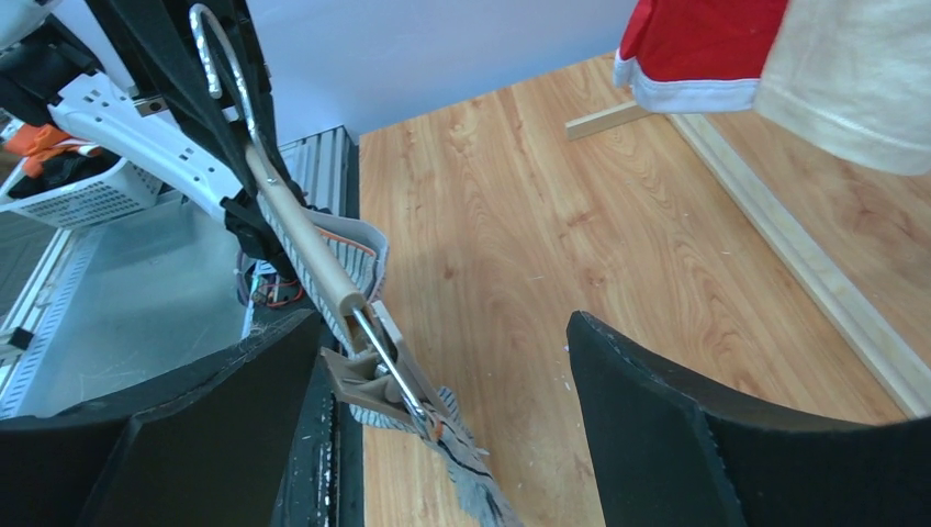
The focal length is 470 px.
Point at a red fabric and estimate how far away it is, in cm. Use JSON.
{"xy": [693, 38], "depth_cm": 24.3}
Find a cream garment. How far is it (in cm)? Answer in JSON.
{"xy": [844, 81], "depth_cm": 21.5}
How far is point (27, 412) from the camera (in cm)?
62.9
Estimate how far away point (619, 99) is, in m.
0.678
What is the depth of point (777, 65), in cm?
24.0
